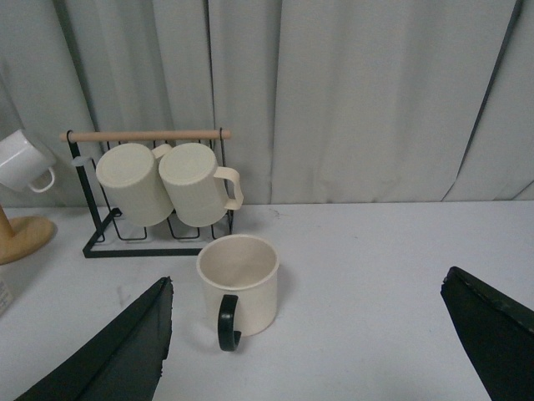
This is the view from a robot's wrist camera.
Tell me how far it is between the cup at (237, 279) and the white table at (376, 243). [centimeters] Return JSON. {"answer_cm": 23.8}
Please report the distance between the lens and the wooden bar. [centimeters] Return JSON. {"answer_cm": 48.0}
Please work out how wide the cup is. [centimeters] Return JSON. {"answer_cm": 7.9}
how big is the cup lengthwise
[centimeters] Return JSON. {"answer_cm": 12.0}
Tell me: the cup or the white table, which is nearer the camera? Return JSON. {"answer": "cup"}
